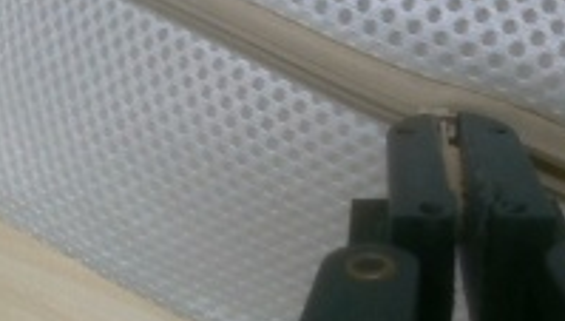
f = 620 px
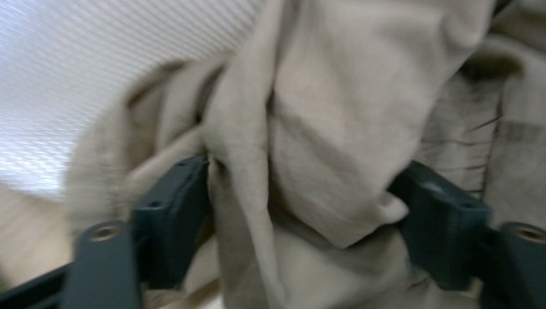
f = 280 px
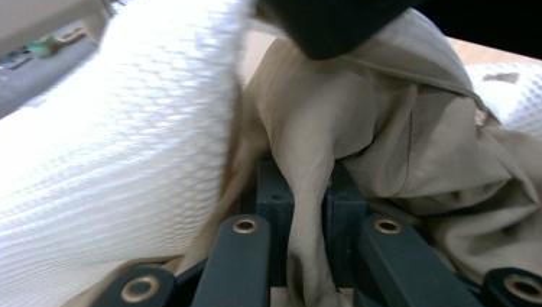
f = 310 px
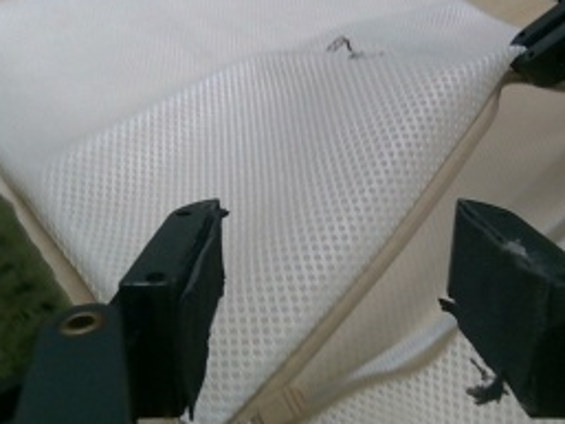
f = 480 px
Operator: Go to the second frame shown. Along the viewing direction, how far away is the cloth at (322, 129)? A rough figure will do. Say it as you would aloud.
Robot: eight centimetres
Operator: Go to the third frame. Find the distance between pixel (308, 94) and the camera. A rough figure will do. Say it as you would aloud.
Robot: eight centimetres
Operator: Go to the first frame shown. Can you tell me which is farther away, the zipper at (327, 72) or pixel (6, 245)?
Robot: pixel (6, 245)
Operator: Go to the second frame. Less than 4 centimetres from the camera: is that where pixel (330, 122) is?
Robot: no
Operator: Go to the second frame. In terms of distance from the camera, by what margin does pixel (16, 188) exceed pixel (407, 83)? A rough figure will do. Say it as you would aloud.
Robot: ten centimetres
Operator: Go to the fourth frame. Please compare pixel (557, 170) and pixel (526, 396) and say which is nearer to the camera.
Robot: pixel (526, 396)
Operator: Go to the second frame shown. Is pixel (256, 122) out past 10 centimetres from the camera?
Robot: no
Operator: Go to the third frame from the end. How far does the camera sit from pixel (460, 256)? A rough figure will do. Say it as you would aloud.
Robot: six centimetres
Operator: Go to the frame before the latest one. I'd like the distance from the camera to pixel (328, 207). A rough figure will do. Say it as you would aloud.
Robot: seven centimetres
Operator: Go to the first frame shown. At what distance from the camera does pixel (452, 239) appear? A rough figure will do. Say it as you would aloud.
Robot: eight centimetres
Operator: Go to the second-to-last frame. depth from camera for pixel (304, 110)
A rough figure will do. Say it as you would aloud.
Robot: eight centimetres
